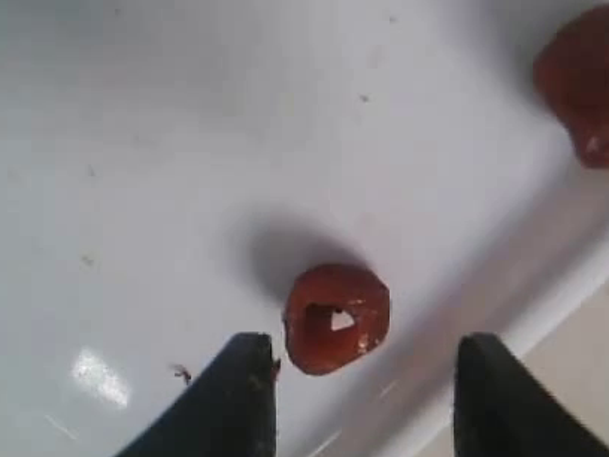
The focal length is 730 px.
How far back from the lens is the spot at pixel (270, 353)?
0.113 meters, roughly.
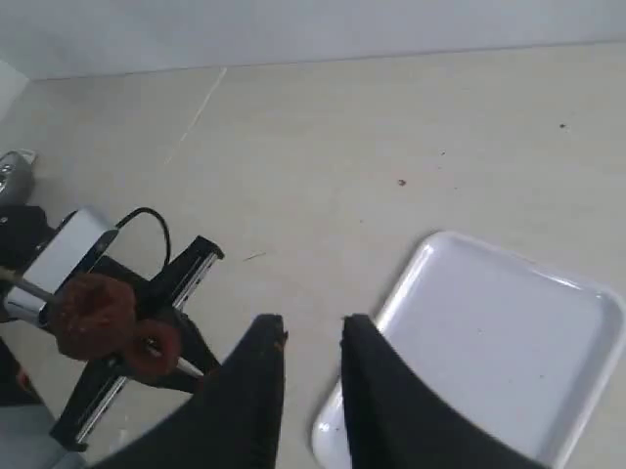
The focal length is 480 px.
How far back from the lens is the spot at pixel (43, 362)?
0.846 meters, roughly.
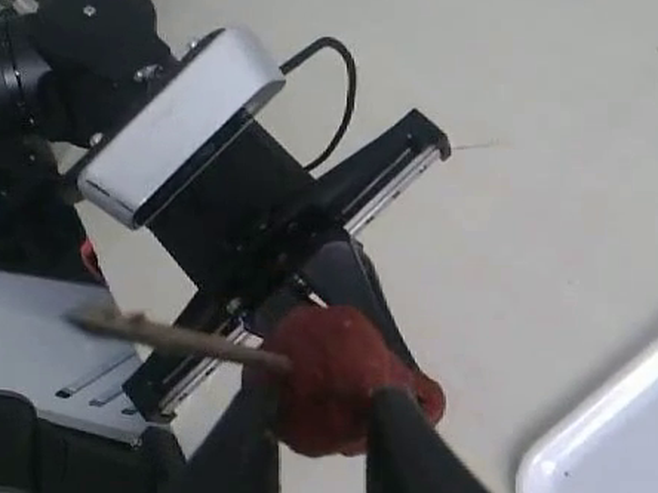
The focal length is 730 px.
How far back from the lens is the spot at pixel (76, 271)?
1.337 meters, roughly.
